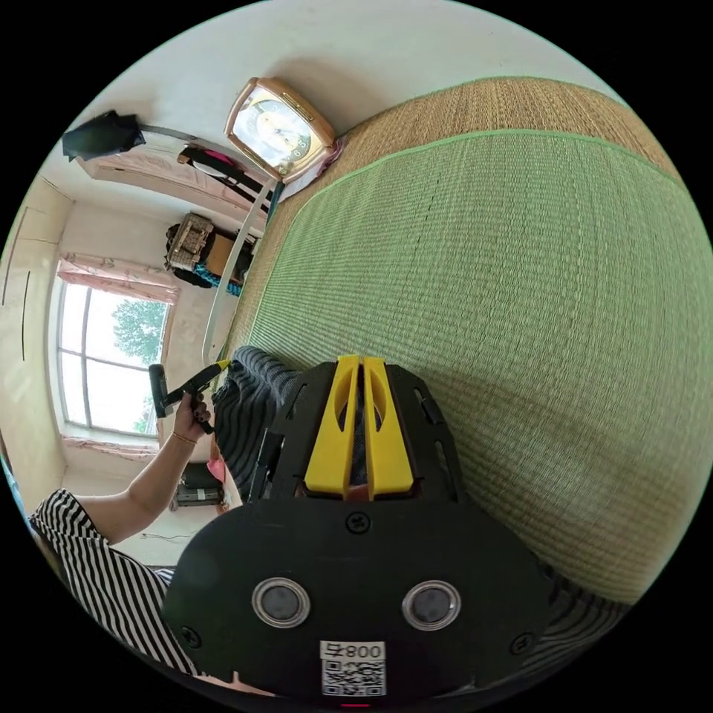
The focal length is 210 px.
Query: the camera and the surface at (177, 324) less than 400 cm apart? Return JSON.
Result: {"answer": true}
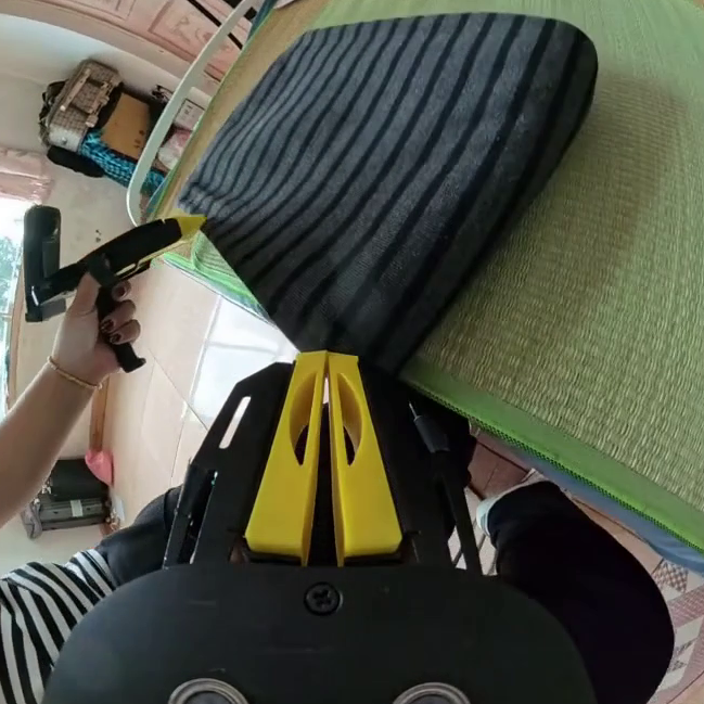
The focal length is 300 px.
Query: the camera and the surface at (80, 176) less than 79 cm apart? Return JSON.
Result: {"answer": false}
